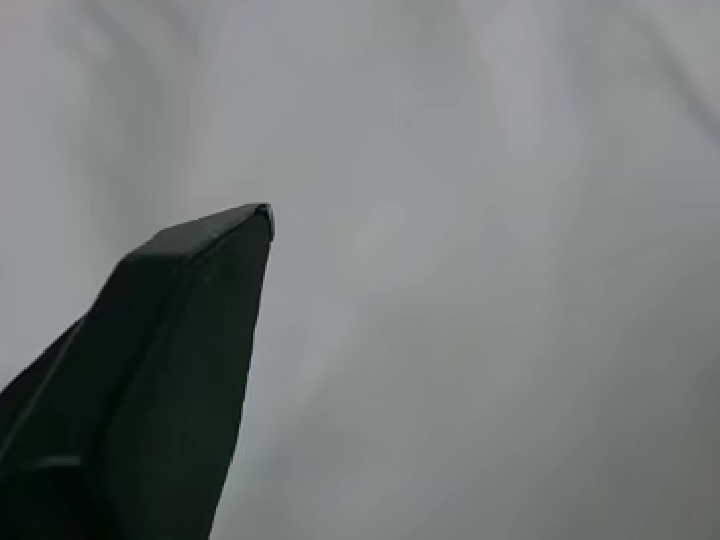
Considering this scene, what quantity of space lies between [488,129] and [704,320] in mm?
60

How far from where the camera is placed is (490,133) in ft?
0.555

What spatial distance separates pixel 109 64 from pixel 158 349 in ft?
0.490

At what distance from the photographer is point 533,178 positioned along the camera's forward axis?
16.3 centimetres

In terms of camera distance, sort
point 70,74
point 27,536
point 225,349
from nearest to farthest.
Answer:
point 27,536
point 225,349
point 70,74

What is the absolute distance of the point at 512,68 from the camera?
0.572 feet

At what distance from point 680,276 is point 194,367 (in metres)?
0.105

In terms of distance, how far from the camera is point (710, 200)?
0.504 ft

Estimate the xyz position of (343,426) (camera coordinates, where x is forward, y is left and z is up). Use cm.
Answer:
(15.0, 0.3, -2.8)

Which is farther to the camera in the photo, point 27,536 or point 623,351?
point 623,351

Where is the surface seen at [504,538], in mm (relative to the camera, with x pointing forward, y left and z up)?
(136, -24, -45)

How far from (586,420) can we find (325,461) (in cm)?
4.7

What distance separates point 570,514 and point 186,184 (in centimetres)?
10.6

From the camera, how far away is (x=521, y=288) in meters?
0.154

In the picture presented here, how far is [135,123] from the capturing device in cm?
18.9

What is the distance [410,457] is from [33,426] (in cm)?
8.9

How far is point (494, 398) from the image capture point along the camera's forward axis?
0.146 meters

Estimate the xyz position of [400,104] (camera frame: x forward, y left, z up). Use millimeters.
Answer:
(177, -9, 37)

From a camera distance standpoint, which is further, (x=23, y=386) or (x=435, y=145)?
(x=435, y=145)

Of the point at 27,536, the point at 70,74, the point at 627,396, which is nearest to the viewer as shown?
the point at 27,536

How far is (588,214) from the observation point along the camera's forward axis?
0.157 m

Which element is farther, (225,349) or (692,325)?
(692,325)

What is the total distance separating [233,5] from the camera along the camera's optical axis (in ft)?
0.656
